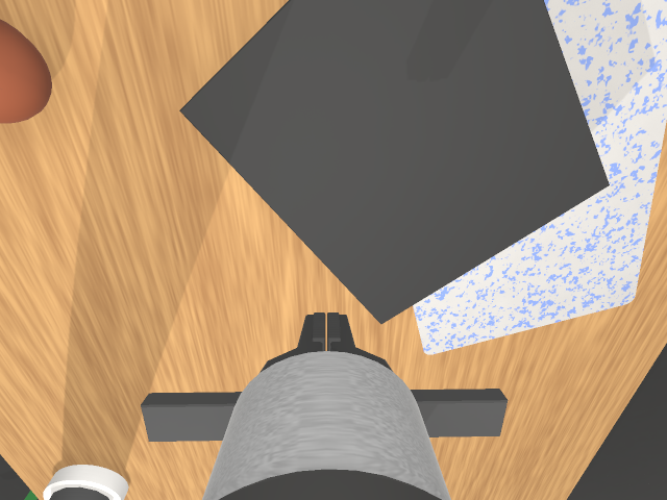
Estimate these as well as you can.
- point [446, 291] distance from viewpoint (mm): 302
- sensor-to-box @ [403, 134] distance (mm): 186
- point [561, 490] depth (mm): 492
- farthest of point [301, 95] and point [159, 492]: point [159, 492]
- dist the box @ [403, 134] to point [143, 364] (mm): 327
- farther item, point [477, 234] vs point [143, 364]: point [143, 364]
